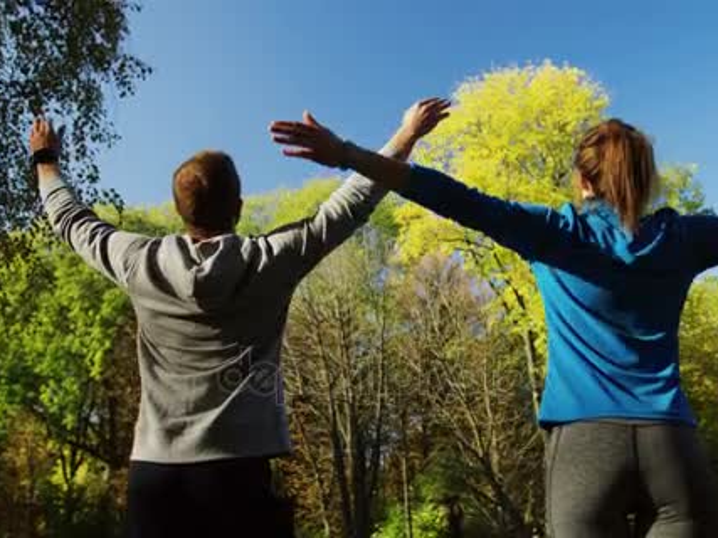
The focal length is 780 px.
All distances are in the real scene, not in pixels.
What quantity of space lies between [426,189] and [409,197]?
57 millimetres

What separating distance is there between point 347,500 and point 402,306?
7.02 meters

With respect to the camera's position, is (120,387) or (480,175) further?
(120,387)

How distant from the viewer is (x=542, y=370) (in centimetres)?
2034

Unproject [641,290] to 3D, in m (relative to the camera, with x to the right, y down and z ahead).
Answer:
(0.82, 0.06, 2.26)

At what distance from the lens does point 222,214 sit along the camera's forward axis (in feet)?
8.52

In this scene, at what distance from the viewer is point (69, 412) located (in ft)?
89.1

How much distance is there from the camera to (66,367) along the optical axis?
27.3 metres

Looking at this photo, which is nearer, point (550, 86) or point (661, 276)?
point (661, 276)

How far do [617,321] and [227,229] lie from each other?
1277mm

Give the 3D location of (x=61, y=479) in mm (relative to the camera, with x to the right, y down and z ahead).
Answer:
(-11633, 8257, 31036)

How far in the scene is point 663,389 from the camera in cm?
216

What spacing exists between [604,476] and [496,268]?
18.1 meters

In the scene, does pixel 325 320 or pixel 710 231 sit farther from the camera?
pixel 325 320

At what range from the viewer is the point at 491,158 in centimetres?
1942

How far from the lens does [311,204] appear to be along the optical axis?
1391 inches

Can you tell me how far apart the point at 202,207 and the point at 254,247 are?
0.23 meters

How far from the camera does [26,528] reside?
30494 mm

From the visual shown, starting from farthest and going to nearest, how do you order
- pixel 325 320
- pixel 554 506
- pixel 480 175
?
pixel 325 320 → pixel 480 175 → pixel 554 506

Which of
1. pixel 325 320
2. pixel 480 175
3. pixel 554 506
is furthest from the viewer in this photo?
pixel 325 320

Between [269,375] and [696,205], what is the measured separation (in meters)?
19.5

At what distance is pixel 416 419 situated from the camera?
28.7m

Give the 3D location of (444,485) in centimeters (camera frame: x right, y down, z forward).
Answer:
(304, 764, 2761)
